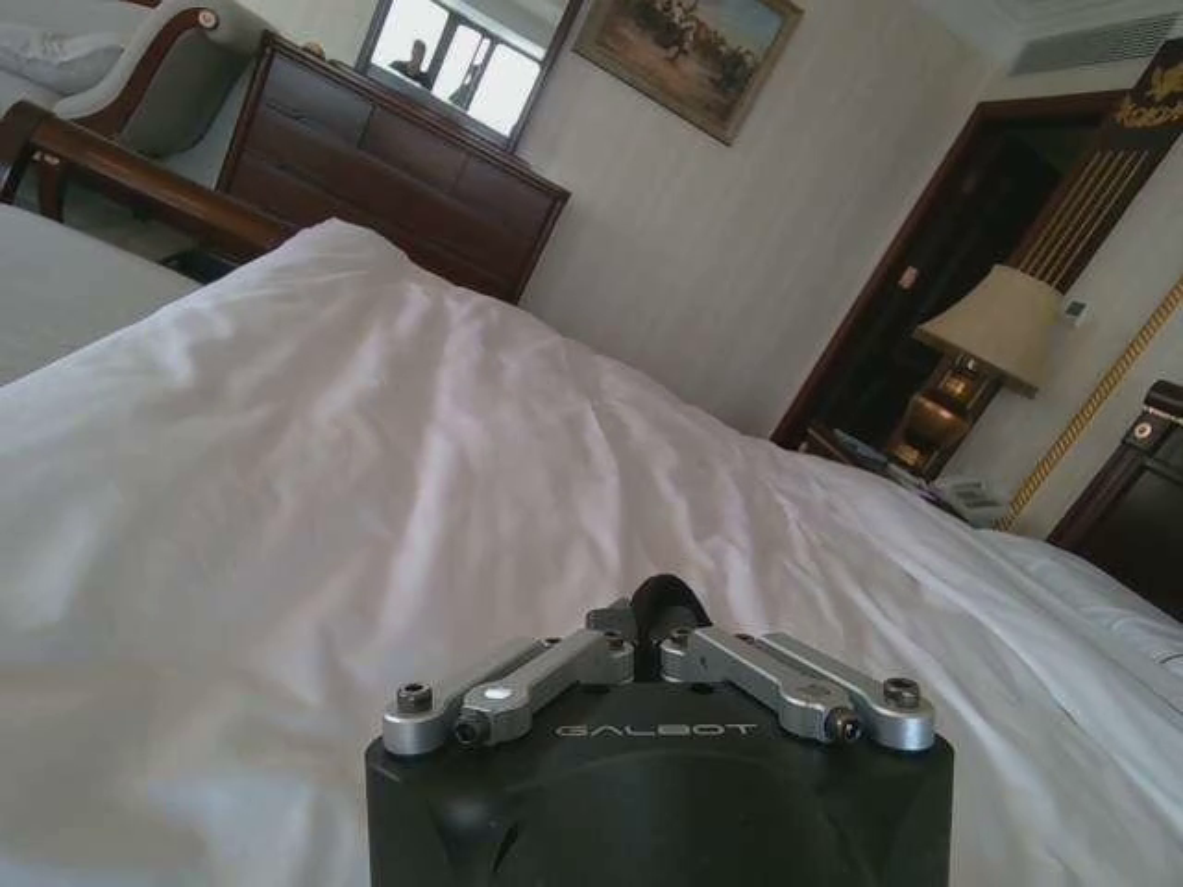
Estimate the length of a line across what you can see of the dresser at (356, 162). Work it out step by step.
Physical span ≈ 111.8 cm
Endpoints: (243, 112), (543, 247)
Apparent span = √((543 - 243)² + (247 - 112)²) = 329 px
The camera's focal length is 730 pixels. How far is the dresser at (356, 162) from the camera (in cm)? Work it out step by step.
Distance = focal length · physical span / apparent span = 730 · 111.8 / 329 = 248.1 cm
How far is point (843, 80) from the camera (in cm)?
317.7
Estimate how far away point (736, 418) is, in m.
3.726
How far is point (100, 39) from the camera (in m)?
2.193
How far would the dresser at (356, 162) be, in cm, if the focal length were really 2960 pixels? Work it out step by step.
Distance = focal length · physical span / apparent span = 2960 · 111.8 / 329 = 1005.9 cm
